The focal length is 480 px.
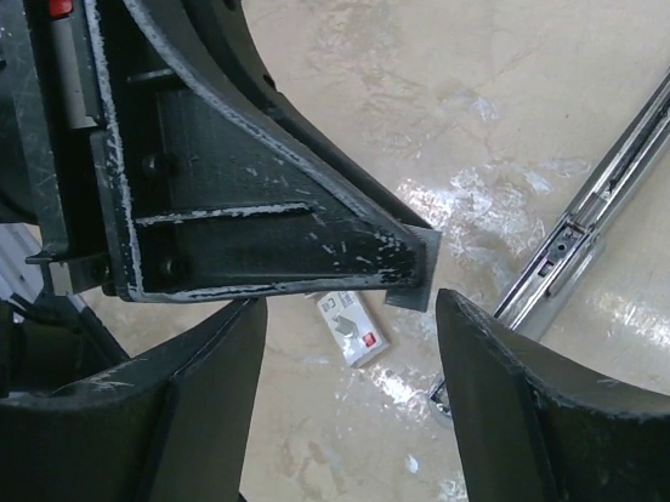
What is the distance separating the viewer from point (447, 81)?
1.200 feet

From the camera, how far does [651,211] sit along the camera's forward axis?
0.904 ft

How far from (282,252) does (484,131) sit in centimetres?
25.5

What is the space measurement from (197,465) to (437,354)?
0.832ft

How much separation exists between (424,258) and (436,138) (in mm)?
253

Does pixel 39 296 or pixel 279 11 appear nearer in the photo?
pixel 279 11

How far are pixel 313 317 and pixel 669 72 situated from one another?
28.4cm

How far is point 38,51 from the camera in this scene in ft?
0.409

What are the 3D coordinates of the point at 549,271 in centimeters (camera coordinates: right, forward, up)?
(12.6, 27.5, -1.2)

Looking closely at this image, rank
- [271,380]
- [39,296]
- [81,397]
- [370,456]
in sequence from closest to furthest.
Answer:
1. [81,397]
2. [370,456]
3. [271,380]
4. [39,296]

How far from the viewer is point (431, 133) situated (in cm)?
36.2

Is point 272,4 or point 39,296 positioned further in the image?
point 39,296

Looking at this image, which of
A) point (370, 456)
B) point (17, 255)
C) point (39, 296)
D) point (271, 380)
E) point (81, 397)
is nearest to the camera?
point (81, 397)

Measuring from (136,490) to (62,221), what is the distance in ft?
0.291

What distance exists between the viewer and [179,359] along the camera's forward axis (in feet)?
0.295

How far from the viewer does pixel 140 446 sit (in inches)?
2.54

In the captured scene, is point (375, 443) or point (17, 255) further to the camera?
point (17, 255)

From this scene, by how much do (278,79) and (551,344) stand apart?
33.7cm

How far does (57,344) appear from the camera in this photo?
1.496 ft

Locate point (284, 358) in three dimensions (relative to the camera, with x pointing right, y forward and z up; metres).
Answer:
(-0.039, 0.378, -0.084)

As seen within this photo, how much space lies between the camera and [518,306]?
0.277m

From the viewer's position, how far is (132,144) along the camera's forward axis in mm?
130

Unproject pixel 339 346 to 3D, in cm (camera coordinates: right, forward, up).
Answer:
(0.3, 33.9, -6.7)
